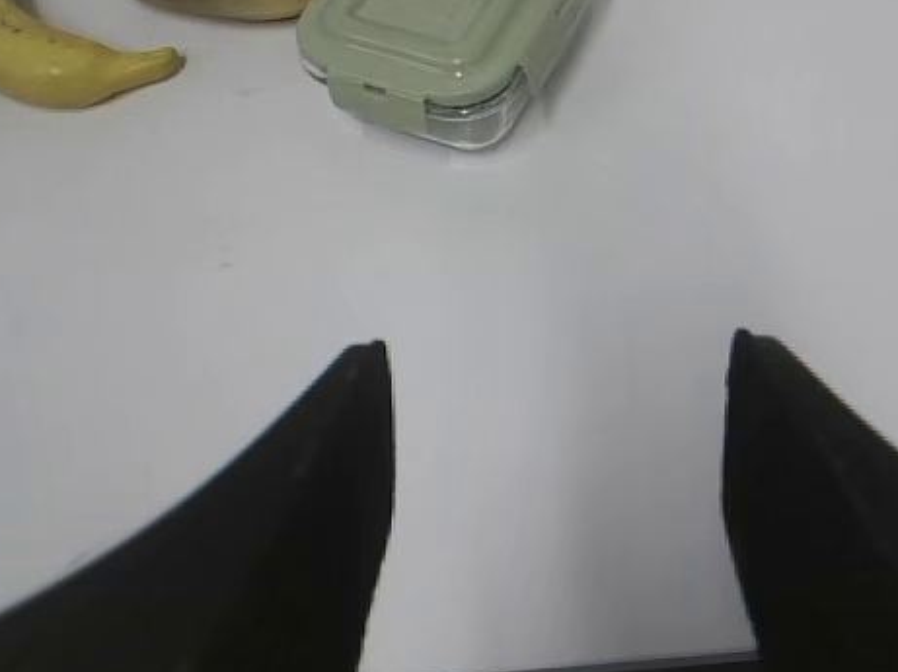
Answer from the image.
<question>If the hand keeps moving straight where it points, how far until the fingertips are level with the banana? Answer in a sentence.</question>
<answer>Only counting the approach direction, the banana is forward of the fingertip plane by 34.1 centimetres.</answer>
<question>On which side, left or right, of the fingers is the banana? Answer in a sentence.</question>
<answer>Aligning the TCP with the banana requires a shift to the left.</answer>
